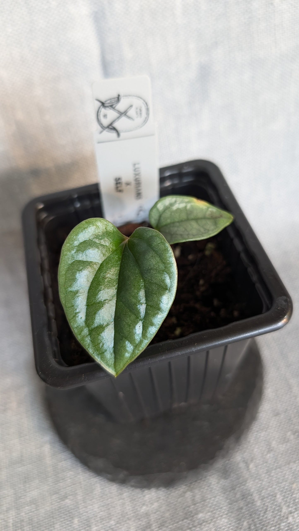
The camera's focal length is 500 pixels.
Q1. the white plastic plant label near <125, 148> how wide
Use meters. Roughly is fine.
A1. 0.02 m

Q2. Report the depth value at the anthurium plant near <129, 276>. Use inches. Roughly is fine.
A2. 6 in

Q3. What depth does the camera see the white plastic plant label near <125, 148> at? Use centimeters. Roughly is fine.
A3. 17 cm

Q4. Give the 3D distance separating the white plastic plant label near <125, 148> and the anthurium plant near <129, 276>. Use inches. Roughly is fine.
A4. 2 in

